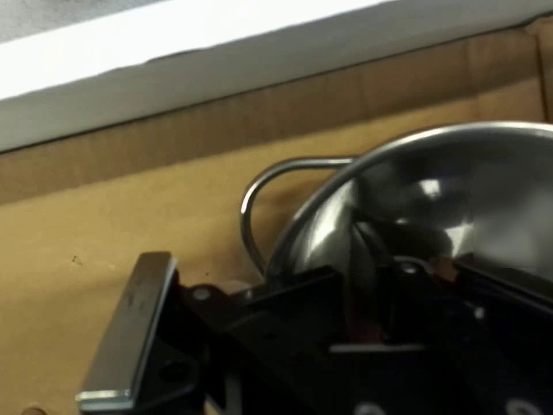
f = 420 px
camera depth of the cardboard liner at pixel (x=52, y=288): 0.18 meters
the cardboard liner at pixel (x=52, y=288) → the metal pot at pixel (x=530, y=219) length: 0.19 meters
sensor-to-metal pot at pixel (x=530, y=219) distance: 0.15 meters
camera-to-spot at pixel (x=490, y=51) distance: 0.15 meters
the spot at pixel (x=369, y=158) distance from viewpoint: 0.13 meters
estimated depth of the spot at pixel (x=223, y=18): 0.09 meters
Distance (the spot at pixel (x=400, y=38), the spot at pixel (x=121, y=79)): 0.08 meters
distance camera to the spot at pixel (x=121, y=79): 0.10 meters
